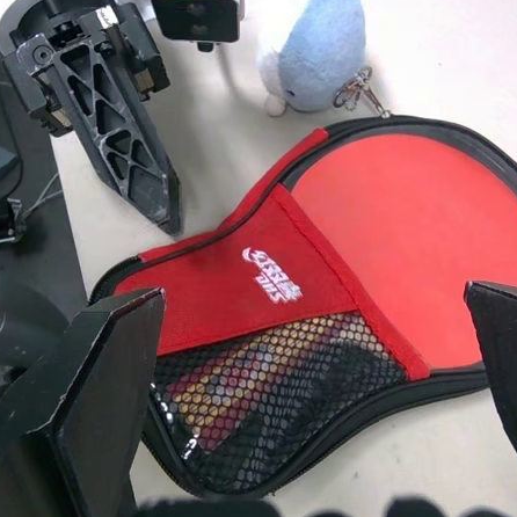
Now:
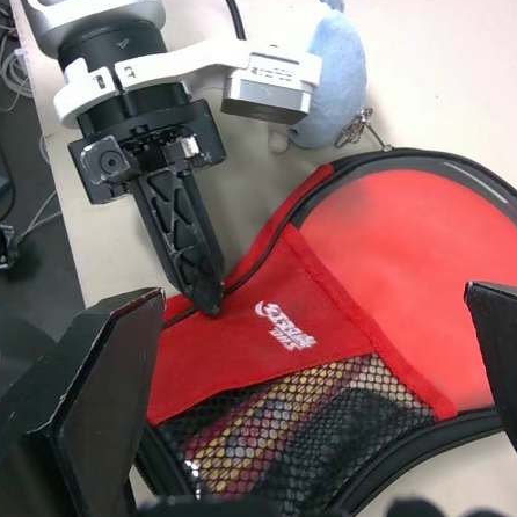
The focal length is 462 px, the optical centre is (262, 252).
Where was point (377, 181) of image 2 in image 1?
[371, 145]
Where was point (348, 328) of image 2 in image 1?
[332, 286]
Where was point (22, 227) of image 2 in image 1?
[30, 202]
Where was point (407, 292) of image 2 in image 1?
[395, 255]
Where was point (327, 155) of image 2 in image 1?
[323, 120]
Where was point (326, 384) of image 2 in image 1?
[307, 338]
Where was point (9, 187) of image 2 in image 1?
[17, 162]
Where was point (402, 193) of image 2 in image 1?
[396, 158]
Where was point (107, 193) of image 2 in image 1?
moved
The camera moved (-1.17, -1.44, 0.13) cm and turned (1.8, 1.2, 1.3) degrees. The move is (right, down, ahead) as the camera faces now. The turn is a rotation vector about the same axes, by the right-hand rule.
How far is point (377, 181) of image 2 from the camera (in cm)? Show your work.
In image 1: (371, 145)
Lens distortion: small
Without the rotation = (371, 145) rotated by (-1.8, -1.2, -1.3) degrees = (358, 158)
Parallax in y = 158 - 181 = -23 px
Pixels from centre = 158 - 252 = -94 px
Depth = (focal length * move down - pixels from centre * move ahead) / parallax = (462 * (-1.44) - (-94) * 0.13) / (-23) = (-665.28 - (-12.22)) / (-23) = -653.06 / (-23) = 28.4 cm
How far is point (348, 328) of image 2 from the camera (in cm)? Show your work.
In image 1: (332, 286)
Lens distortion: small
Without the rotation = (332, 286) rotated by (-1.8, -1.2, -1.3) degrees = (323, 299)
Parallax in y = 299 - 328 = -29 px
Pixels from centre = 299 - 252 = 47 px
Depth = (focal length * move down - pixels from centre * move ahead) / parallax = (462 * (-1.44) - 47 * 0.13) / (-29) = (-665.28 - 6.11) / (-29) = -671.39 / (-29) = 23.2 cm
